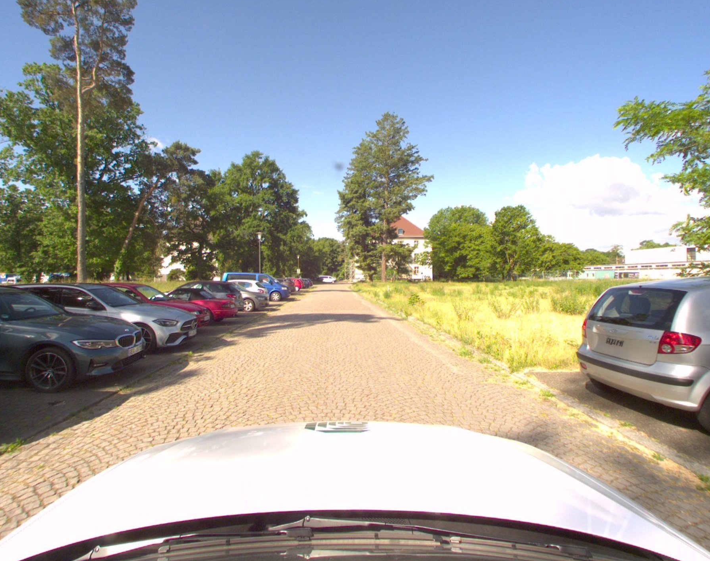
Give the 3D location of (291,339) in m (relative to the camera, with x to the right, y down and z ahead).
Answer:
(-1.54, 1.39, 9.11)

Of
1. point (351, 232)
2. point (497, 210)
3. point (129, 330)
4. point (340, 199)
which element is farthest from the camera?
point (340, 199)

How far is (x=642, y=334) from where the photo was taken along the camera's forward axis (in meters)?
4.17

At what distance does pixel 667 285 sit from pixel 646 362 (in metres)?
0.83

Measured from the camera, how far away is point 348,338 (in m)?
9.53

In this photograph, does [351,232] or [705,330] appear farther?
[351,232]

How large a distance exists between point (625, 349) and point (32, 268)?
78.7 meters

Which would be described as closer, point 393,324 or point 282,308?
point 393,324

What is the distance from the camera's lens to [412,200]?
64991mm

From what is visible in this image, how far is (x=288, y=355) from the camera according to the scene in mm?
7384

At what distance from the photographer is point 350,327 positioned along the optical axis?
11.3 m

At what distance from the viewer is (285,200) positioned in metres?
74.3

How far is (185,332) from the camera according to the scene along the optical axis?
8425mm

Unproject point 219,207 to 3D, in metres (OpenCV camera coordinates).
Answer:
(-26.30, -13.96, 72.28)

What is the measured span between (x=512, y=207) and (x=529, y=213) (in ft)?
8.75

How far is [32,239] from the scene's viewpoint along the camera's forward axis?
60.1 metres

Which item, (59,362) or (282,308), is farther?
(282,308)

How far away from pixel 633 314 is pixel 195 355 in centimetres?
750

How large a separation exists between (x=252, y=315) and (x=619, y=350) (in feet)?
45.0

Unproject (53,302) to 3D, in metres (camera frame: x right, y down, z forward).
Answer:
(-5.44, 0.38, 6.61)

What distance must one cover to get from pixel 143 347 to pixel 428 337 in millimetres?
6652

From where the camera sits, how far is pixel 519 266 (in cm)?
5615

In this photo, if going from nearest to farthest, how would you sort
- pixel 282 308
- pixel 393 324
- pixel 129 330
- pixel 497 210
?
pixel 129 330, pixel 393 324, pixel 282 308, pixel 497 210
